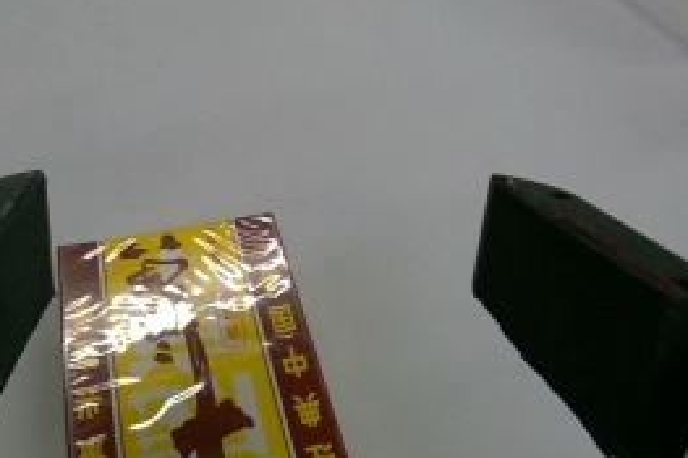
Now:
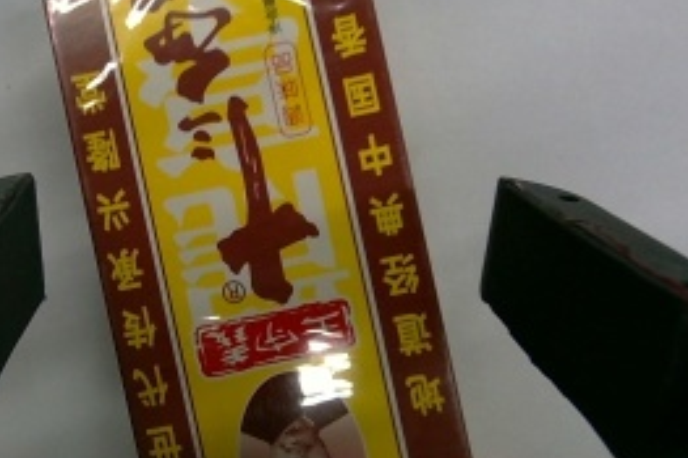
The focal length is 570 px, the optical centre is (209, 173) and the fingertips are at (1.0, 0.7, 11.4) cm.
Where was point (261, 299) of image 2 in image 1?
out of view
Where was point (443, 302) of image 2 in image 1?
out of view
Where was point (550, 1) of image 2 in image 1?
[420, 274]
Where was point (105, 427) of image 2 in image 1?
out of view
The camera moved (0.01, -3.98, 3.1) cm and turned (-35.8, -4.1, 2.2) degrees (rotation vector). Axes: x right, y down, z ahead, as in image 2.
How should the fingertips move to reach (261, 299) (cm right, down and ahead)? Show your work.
Same point in image 1: out of view, so can't triangulate
Depth ≈ 10.3 cm
Right of the camera = (x − centre x) × depth / focal length = (261 − 209) × 10.3 / 570 = 0.9 cm
Down from the camera = (y − centre y) × depth / focal length = (299 − 173) × 10.3 / 570 = 2.3 cm
From the fingertips = (right, down, depth) − fingertips = (0.9, 2.3, 10.3) − (1.0, 0.7, 11.4) = (-0.1, 1.6, -1.1) cm
Is that point where the fingertips would close? maybe
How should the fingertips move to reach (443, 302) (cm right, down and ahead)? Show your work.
Same point in image 1: out of view, so can't triangulate
Depth ≈ 12.7 cm
Right of the camera = (x − centre x) × depth / focal length = (443 − 209) × 12.7 / 570 = 5.2 cm
Down from the camera = (y − centre y) × depth / focal length = (302 − 173) × 12.7 / 570 = 2.9 cm
From the fingertips = (right, down, depth) − fingertips = (5.2, 2.9, 12.7) − (1.0, 0.7, 11.4) = (4.2, 2.2, 1.3) cm
Is that point where the fingertips would close? no
